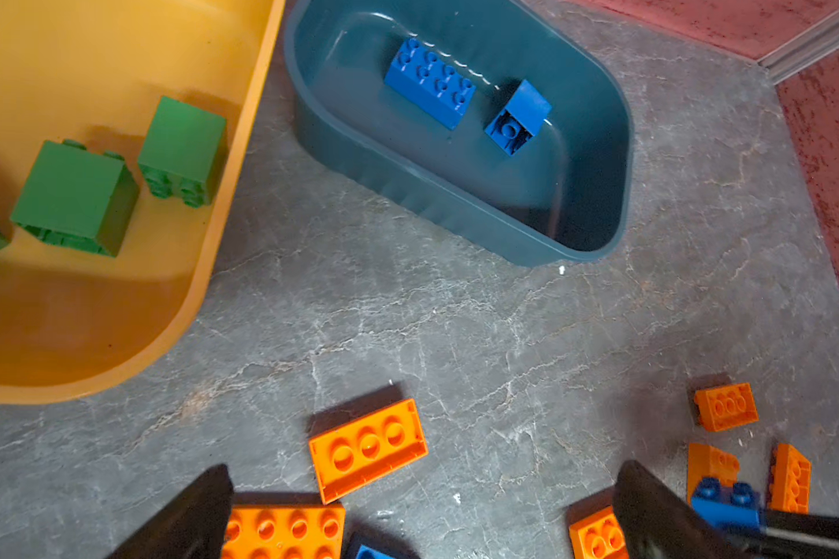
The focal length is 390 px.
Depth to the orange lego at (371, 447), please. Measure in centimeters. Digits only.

22.8

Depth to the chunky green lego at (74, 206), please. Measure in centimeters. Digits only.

17.6

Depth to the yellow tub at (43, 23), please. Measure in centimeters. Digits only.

21.8

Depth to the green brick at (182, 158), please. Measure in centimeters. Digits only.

20.0

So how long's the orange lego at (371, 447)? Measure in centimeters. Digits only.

6.4

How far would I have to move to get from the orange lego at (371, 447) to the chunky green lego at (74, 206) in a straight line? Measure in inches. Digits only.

7.3

